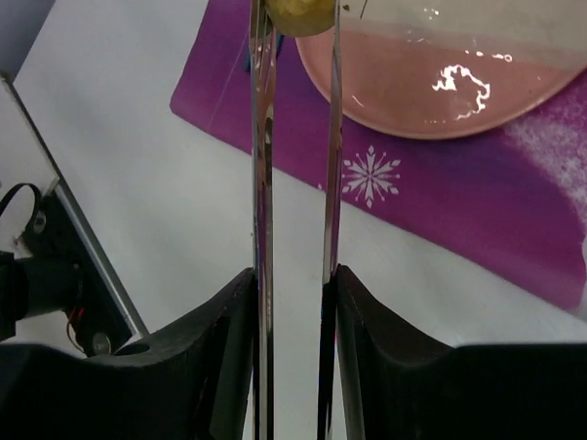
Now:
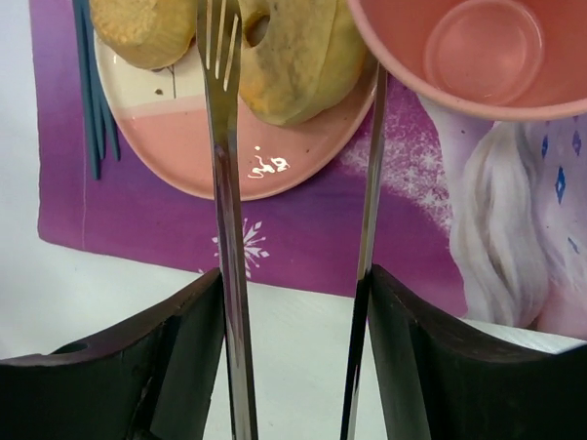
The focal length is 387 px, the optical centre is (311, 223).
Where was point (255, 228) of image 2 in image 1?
[392, 165]
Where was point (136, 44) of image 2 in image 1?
out of view
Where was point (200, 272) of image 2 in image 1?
[317, 189]
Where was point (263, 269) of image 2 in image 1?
[387, 204]
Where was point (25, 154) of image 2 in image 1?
[182, 26]
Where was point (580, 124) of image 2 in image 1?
out of view
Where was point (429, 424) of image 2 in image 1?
on the gripper
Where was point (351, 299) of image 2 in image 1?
[456, 260]
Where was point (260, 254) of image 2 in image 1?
[389, 189]
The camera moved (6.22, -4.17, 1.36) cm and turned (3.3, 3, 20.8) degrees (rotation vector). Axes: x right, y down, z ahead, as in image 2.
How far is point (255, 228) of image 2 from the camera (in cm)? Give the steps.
In image 1: (392, 165)
Lens distortion: small
With the camera's turn undone = (392, 165) rotated by (-3.3, -3, -20.8) degrees = (349, 167)
Shift in x = 349 - 255 = 94 px
Pixels from centre = 349 - 311 = 38 px
Depth = (focal length * move right - pixels from centre * move ahead) / shift = (387 * 6.22 - 38 * 1.36) / 94 = (2407.14 - 51.68) / 94 = 2355.46 / 94 = 25.1 cm
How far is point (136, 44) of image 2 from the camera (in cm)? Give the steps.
In image 1: out of view, so can't triangulate
Depth by eye: about 21.8 cm
